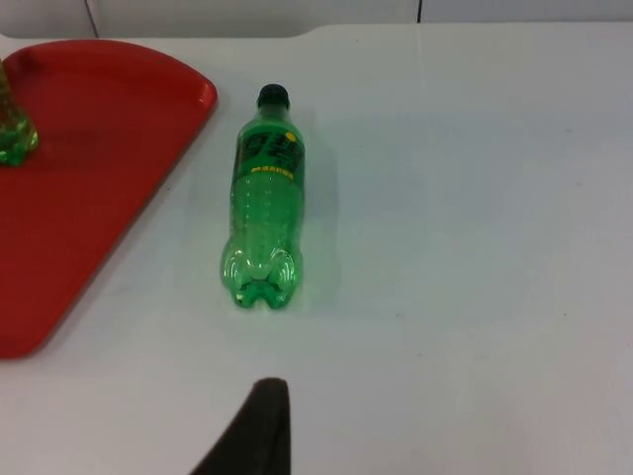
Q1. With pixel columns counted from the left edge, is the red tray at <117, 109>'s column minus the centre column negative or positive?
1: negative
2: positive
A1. 1: negative

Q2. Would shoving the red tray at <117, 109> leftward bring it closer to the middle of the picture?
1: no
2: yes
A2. 1: no

